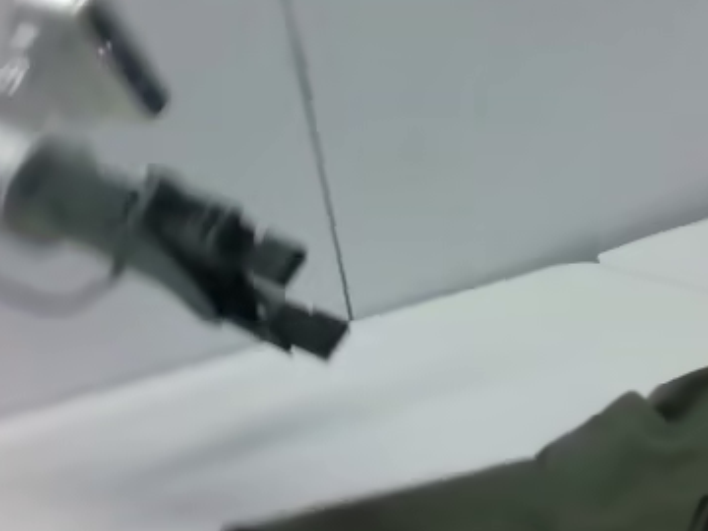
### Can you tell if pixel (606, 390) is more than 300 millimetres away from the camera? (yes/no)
yes

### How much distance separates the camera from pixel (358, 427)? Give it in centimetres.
71.9 centimetres

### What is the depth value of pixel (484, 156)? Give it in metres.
0.961 metres

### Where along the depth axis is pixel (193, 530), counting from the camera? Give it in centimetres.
61.9 centimetres

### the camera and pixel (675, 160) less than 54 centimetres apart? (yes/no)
no

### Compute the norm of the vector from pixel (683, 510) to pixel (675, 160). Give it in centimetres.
56.1 centimetres

